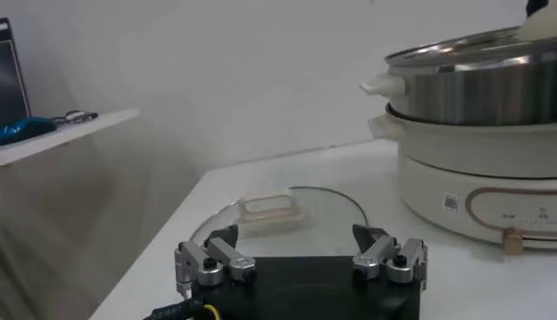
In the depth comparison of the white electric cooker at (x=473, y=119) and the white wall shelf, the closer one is the white electric cooker.
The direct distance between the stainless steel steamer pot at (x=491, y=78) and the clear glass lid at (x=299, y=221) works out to 30.9cm.
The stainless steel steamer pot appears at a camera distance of 25.8cm.
